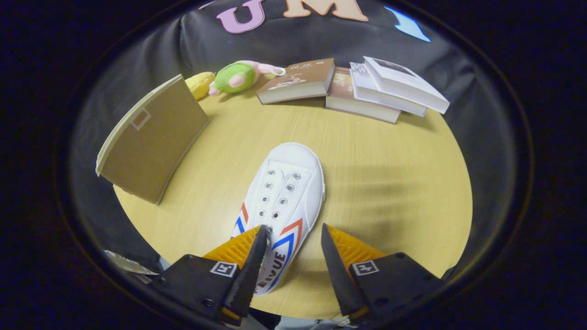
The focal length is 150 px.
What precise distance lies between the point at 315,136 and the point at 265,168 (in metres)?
0.12

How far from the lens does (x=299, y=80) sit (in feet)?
0.87

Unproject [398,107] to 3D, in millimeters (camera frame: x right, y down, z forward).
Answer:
(206, -150, 229)

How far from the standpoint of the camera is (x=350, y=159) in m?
0.23

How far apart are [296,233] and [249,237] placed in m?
0.05

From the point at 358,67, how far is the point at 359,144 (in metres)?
0.29

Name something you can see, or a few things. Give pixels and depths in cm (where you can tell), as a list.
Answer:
- yellow toy (200, 84): 36.1 cm
- white canvas shoe (285, 195): 16.6 cm
- yellow wooden table (390, 183): 20.3 cm
- brown cardboard storage box (151, 142)

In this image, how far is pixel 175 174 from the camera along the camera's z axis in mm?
250

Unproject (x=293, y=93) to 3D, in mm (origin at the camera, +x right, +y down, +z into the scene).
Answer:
(-7, -184, 272)

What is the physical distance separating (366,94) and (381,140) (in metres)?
0.11

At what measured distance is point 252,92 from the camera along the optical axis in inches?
14.41

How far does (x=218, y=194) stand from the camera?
0.729ft

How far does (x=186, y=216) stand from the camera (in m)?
0.20

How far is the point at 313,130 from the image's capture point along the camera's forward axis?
0.879 ft

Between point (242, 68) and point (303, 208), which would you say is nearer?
point (303, 208)

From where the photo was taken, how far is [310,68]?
315 mm

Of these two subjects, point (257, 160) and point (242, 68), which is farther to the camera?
point (242, 68)

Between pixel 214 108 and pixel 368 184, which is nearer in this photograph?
pixel 368 184
